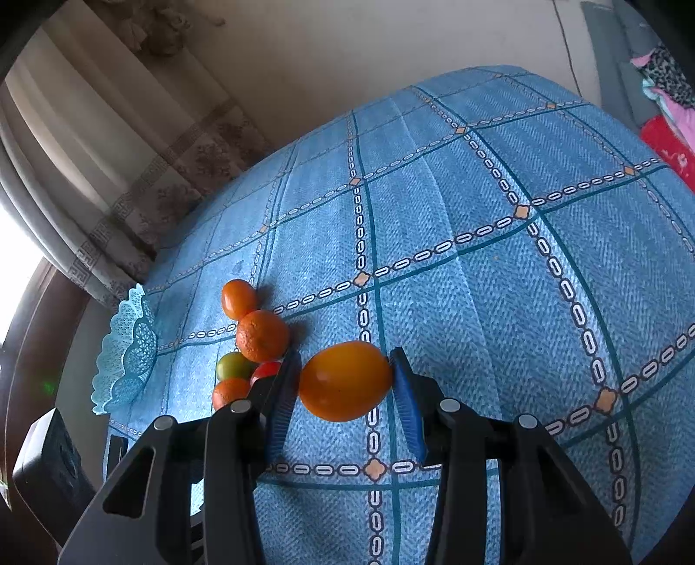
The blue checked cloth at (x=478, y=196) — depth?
176 millimeters.
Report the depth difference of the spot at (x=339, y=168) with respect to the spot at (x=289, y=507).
176 millimeters.
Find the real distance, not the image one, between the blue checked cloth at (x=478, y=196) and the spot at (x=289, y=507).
254 millimeters.
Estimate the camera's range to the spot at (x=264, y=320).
181 millimeters.
